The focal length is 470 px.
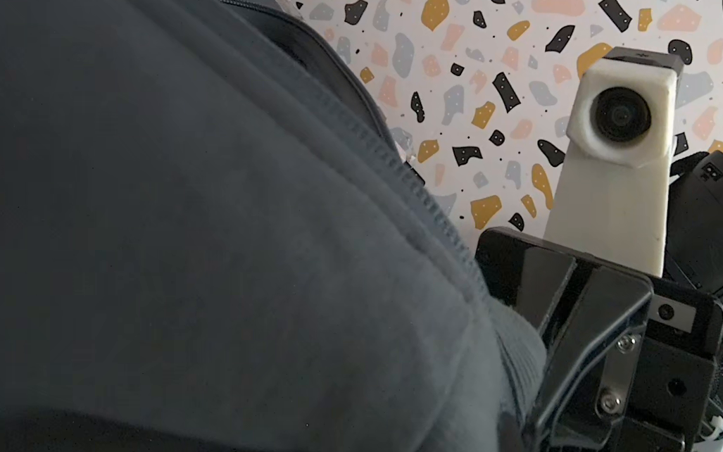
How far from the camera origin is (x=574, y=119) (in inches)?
6.24

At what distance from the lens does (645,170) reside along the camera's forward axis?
158mm

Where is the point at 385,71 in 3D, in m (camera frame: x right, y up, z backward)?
(0.041, 0.225, -0.728)

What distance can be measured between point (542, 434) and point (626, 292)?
61mm

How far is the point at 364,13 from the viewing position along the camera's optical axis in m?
0.723

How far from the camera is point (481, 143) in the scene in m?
0.693

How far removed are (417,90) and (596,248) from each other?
1.868 feet

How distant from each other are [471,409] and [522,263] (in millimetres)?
120

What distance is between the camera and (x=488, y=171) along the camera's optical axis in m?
0.696

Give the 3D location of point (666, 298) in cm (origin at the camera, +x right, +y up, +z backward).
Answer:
(11.9, -2.7, -16.6)

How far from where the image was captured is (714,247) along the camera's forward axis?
0.205 m

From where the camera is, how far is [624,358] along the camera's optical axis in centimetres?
15.8

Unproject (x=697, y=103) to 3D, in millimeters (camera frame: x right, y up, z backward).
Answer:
(469, 157, -566)

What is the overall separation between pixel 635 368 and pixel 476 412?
119mm

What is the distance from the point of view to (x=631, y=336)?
0.511 feet

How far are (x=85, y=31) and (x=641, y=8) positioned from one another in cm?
70.5

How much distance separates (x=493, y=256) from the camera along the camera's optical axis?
192 millimetres

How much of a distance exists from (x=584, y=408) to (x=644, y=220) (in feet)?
0.229
